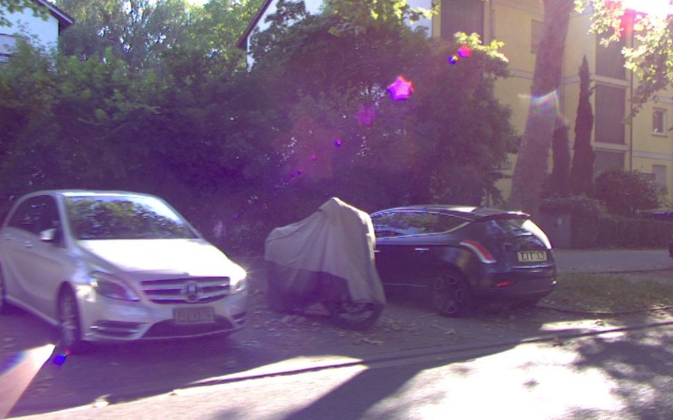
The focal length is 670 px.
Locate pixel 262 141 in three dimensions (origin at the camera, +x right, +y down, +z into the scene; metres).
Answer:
(-1.71, -1.49, 15.15)

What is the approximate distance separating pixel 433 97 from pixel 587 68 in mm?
16030

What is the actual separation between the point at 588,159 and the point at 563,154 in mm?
1092

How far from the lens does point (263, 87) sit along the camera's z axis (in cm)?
1613

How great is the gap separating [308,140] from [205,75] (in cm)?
336

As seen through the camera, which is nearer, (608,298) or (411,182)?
(608,298)

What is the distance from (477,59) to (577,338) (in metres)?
10.8

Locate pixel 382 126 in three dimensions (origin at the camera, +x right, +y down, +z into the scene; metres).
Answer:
(0.92, -1.67, 14.08)

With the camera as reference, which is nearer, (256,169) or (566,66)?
(256,169)

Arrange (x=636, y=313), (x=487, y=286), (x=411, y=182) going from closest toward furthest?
(x=487, y=286), (x=636, y=313), (x=411, y=182)

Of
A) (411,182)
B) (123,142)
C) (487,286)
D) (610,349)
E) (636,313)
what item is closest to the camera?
(610,349)

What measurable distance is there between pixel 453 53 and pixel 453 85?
3.00 feet

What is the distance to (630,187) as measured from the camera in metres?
26.0

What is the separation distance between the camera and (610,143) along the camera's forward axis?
102 ft

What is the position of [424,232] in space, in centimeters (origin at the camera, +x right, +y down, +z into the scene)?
(120, 30, 956)

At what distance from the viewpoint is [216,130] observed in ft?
50.9

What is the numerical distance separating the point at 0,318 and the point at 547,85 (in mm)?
9982

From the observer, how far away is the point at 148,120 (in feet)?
51.3

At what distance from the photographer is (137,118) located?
1368 centimetres

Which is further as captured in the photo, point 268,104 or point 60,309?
point 268,104

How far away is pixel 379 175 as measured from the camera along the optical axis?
1848cm

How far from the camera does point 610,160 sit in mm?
26797

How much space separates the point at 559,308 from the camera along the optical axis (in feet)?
32.4
